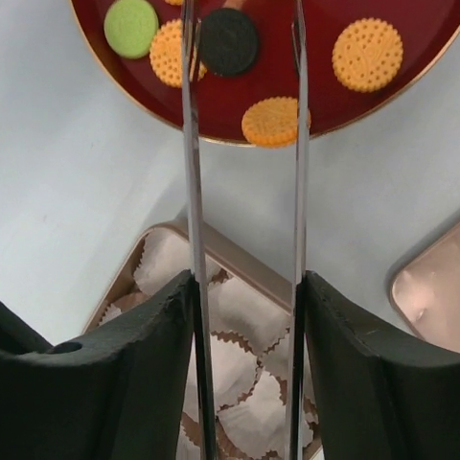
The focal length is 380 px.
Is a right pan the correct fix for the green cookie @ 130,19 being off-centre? no
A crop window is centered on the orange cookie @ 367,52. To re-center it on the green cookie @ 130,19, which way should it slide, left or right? left
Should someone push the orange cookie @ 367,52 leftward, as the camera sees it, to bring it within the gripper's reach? yes
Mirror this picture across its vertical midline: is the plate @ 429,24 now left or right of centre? left
